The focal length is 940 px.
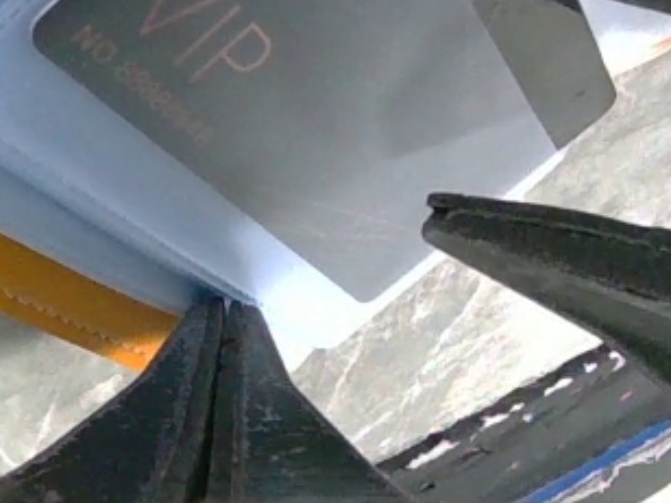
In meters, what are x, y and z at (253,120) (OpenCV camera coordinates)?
(-0.010, -0.017, 0.118)

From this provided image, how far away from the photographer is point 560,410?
0.268 metres

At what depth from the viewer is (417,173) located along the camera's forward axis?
14.1 centimetres

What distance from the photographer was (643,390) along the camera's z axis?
291 millimetres

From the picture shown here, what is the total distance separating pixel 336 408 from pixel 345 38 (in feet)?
0.342

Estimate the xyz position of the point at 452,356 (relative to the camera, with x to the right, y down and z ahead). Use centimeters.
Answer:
(2.5, 2.3, 21.4)

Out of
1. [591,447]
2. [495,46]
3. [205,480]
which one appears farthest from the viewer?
[591,447]

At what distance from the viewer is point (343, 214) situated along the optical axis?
0.457 feet

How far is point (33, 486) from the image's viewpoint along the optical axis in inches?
3.03

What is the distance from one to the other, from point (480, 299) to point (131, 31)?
122mm

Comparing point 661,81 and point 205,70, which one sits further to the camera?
point 661,81

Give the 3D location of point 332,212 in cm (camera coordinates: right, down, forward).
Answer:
(-0.1, -0.6, 13.8)

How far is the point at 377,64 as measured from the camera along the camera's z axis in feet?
0.402

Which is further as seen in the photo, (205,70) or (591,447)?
(591,447)

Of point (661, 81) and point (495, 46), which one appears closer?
point (495, 46)

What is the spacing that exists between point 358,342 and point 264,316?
0.157ft

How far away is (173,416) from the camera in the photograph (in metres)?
0.095

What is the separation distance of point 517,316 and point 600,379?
0.064m

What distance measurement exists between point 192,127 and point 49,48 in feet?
0.073

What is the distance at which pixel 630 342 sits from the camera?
125mm

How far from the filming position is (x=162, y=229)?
0.122 metres

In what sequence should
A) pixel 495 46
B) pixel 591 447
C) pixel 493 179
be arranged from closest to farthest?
pixel 495 46, pixel 493 179, pixel 591 447
